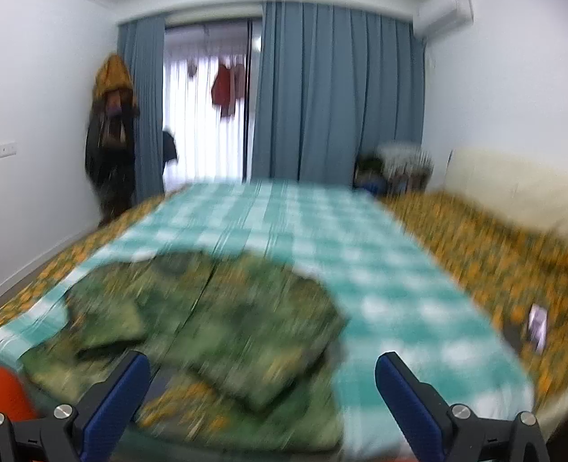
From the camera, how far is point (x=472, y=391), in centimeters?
about 39.0 cm
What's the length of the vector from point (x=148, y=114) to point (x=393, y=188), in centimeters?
about 264.6 cm
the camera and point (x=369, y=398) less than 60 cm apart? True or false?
true
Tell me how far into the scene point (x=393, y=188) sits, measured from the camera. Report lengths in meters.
about 2.412 m
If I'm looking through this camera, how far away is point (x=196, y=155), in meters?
about 3.380 m
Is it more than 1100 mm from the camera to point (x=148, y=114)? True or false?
true
